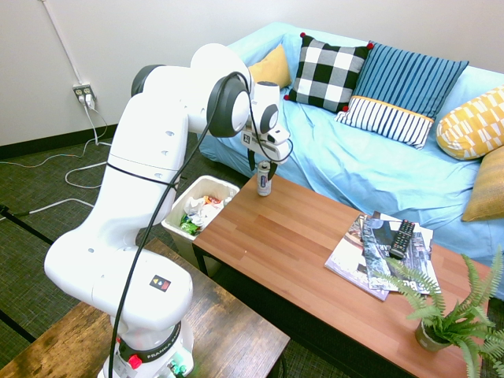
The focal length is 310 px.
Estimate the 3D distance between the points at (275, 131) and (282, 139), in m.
0.039
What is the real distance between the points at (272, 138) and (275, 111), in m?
0.113
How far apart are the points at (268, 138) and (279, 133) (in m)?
0.037
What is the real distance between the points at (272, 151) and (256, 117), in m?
0.185
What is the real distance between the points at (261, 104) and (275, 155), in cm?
20.5
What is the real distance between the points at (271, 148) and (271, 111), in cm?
17.6
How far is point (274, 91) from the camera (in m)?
0.937
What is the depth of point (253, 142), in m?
1.101
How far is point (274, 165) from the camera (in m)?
1.101
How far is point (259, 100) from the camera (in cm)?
91.4
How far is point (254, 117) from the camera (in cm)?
89.5
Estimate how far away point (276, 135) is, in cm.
100.9
